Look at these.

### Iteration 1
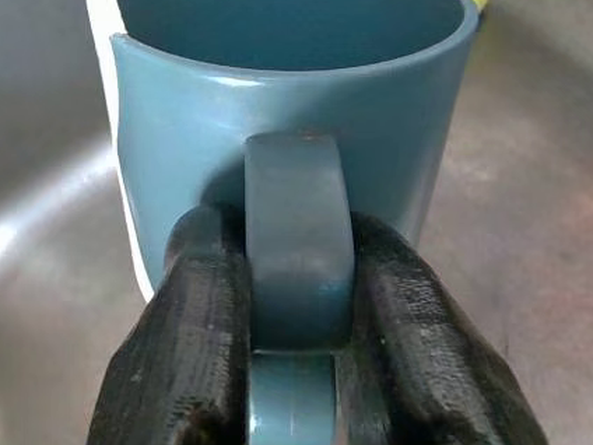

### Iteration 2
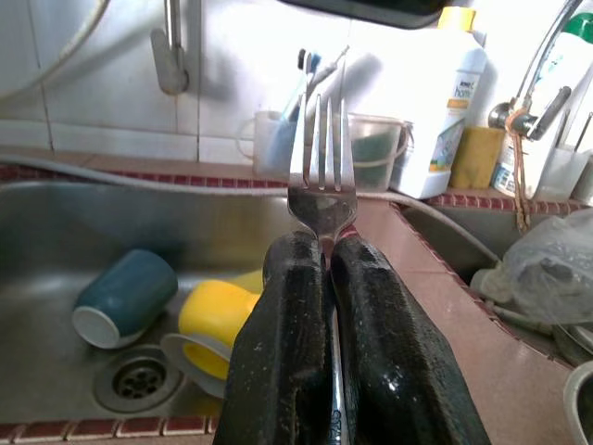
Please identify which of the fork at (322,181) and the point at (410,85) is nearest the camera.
The fork at (322,181).
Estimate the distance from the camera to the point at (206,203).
451 mm.
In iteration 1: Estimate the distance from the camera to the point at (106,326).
271 mm.
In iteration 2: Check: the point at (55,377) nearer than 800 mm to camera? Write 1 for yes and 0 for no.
1
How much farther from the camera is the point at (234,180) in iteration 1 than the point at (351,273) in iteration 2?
22 mm.
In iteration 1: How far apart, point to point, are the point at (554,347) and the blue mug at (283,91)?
179 mm.
